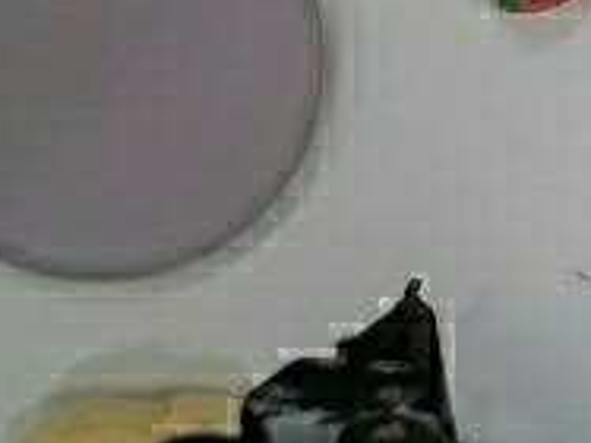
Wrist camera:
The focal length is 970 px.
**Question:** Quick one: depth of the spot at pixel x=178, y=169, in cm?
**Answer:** 53 cm.

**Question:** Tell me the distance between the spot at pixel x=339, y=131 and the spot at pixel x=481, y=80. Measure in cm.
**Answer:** 8 cm.

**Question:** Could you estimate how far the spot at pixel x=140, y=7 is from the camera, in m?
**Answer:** 0.52 m.

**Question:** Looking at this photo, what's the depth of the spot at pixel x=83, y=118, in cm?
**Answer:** 53 cm.

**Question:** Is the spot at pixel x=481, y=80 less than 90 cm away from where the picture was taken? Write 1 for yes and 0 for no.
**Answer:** 1

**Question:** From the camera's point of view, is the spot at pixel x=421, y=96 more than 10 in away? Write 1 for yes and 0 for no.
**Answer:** 1

